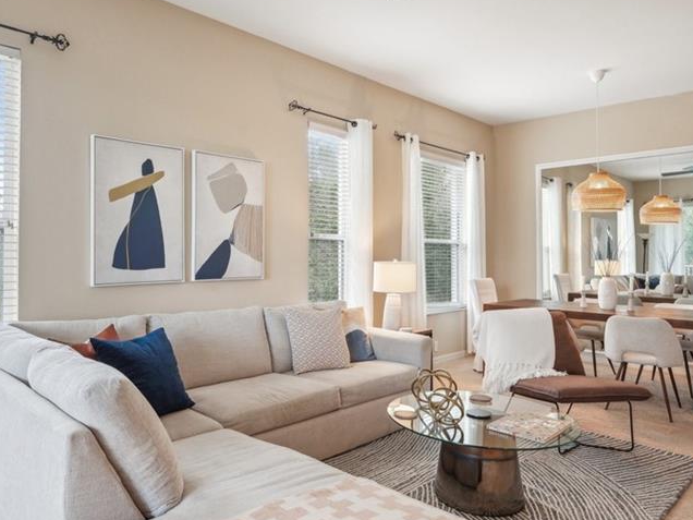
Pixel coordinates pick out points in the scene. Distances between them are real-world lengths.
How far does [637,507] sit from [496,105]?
459 cm

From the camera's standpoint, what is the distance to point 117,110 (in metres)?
3.14

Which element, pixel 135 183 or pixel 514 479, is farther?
pixel 135 183

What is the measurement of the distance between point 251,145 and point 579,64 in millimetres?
3091

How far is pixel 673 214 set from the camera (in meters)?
5.45

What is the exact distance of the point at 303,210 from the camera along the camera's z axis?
4358mm

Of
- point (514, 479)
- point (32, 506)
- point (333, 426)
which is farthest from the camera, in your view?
point (333, 426)

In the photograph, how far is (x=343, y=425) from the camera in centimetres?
308

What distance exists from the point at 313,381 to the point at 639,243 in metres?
4.93

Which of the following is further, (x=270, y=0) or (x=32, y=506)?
(x=270, y=0)

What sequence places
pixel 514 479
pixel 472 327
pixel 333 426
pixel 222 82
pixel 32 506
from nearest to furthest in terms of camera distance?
pixel 32 506 → pixel 514 479 → pixel 333 426 → pixel 222 82 → pixel 472 327

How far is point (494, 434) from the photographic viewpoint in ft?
8.02

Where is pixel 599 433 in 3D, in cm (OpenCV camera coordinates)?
(175, 121, 370)

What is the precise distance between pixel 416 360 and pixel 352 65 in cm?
270

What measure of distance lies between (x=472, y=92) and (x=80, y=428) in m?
5.18

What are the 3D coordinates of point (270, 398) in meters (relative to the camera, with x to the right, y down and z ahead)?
(-0.42, 0.76, 2.76)

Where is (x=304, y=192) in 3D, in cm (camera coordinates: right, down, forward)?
(-37, -58, 436)

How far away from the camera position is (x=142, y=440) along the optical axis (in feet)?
4.70

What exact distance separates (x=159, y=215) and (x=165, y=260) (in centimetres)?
30

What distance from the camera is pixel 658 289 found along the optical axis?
6.17 meters

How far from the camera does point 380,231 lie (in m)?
5.13

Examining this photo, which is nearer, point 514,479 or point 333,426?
point 514,479

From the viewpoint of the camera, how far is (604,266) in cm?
581
